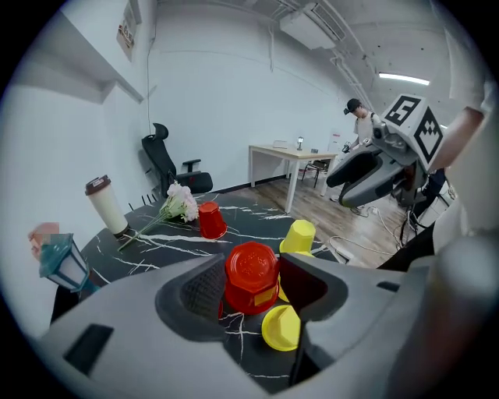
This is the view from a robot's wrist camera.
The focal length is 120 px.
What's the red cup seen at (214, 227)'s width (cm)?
5.5 cm
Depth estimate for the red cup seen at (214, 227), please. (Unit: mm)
278 mm
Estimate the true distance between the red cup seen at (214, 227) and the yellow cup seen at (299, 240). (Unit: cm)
19.6 cm
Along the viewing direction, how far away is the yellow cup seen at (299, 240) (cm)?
20.5 cm
